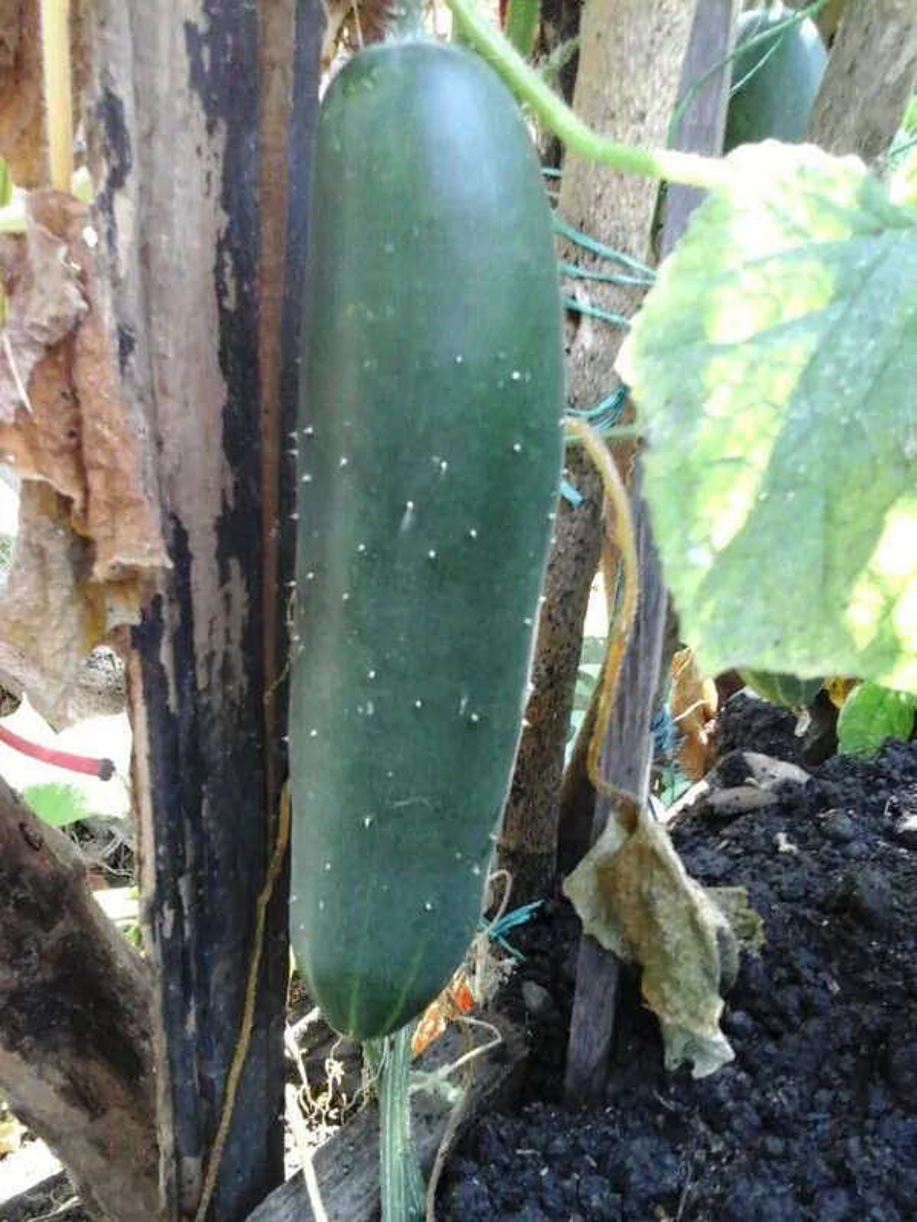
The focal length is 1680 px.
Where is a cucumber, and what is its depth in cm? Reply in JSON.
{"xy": [413, 520], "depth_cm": 36.4}
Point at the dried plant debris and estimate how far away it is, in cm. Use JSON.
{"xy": [665, 934], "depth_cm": 47.1}
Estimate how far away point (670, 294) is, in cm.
32.9
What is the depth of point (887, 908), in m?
0.535
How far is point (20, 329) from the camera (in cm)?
35.5
